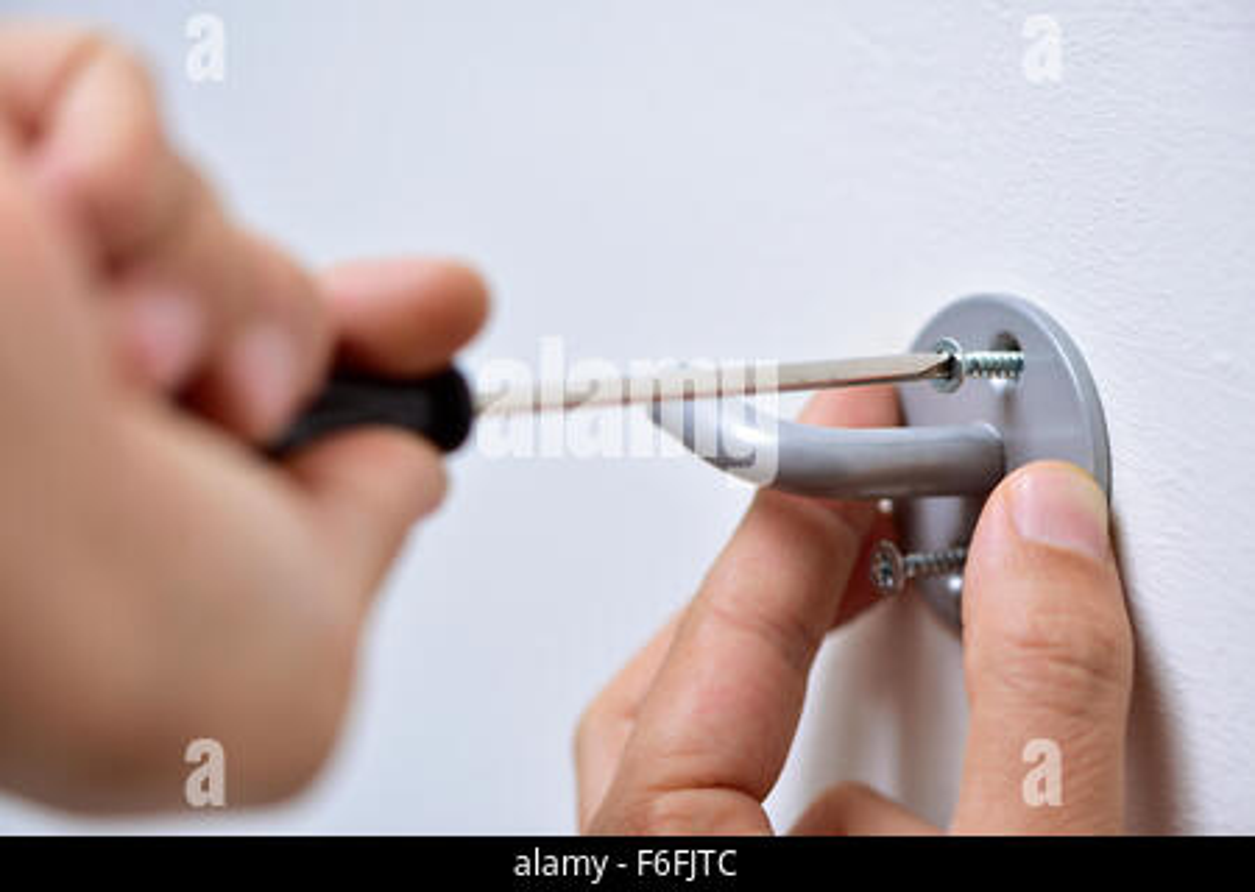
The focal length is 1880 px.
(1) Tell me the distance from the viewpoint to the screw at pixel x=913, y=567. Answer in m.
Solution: 0.364m.
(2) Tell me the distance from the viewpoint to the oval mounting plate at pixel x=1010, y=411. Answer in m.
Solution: 0.360m.
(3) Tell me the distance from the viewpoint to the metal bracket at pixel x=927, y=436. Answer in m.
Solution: 0.358m.
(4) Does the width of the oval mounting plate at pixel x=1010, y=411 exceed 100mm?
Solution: Nope.
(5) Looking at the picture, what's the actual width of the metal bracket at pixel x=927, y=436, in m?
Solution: 0.053m.
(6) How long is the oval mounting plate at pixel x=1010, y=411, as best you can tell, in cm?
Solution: 5.9cm.
